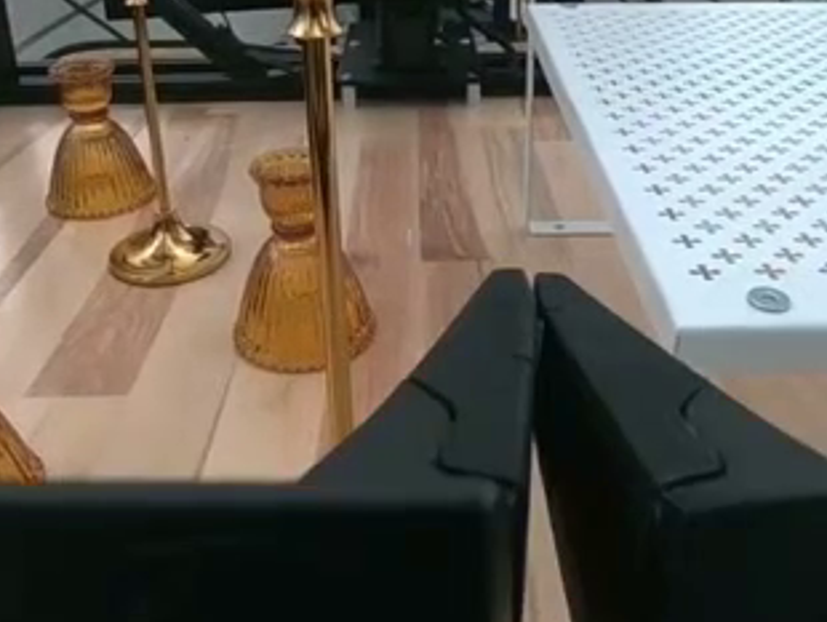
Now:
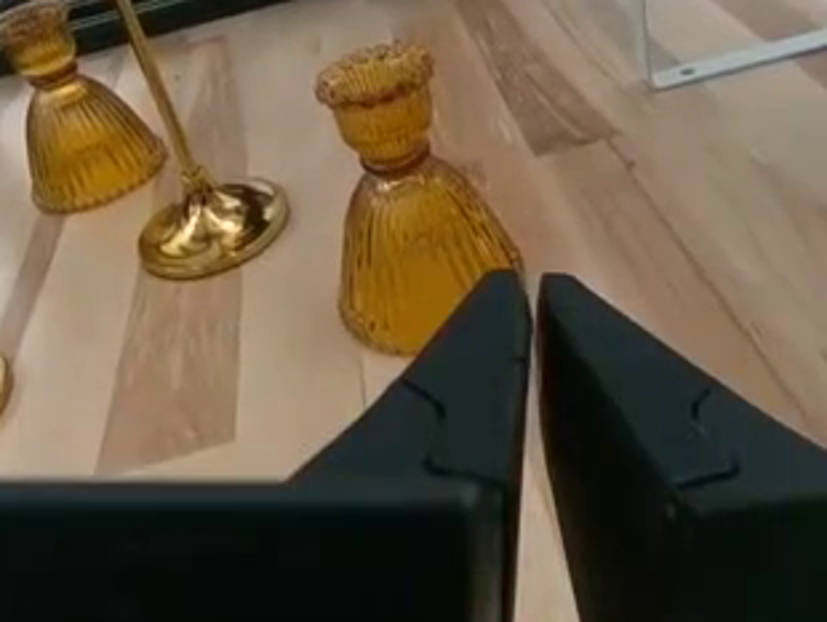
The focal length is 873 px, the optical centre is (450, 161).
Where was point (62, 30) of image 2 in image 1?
[104, 82]
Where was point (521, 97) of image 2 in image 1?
[433, 216]
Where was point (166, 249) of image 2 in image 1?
[130, 260]
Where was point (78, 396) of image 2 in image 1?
[32, 343]
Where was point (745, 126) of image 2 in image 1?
[580, 275]
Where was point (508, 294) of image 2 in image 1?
on the gripper
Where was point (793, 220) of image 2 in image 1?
hidden
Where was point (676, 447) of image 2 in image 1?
on the gripper
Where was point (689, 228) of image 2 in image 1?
hidden
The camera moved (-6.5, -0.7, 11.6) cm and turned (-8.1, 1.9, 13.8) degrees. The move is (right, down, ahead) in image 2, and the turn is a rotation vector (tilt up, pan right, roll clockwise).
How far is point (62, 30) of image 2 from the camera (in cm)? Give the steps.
In image 1: (104, 82)
Lens distortion: small
Corrected for the turn = (104, 82) rotated by (8.1, -1.9, -13.8) degrees = (40, 46)
Shift in x = 40 - 62 = -22 px
Pixels from centre = 40 - 450 = -410 px
Depth = (focal length × move right - pixels from centre × move ahead) / shift = (873 × (-6.5) - (-410) × 11.6) / (-22) = (-5674.5 - (-4756)) / (-22) = -918.5 / (-22) = 41.8 cm
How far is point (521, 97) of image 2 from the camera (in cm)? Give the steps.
In image 1: (433, 216)
Lens distortion: small
Corrected for the turn = (433, 216) rotated by (8.1, -1.9, -13.8) degrees = (403, 100)
Shift in x = 403 - 521 = -118 px
Pixels from centre = 403 - 450 = -47 px
Depth = (focal length × move right - pixels from centre × move ahead) / shift = (873 × (-6.5) - (-47) × 11.6) / (-118) = (-5674.5 - (-545.2)) / (-118) = -5129.3 / (-118) = 43.5 cm
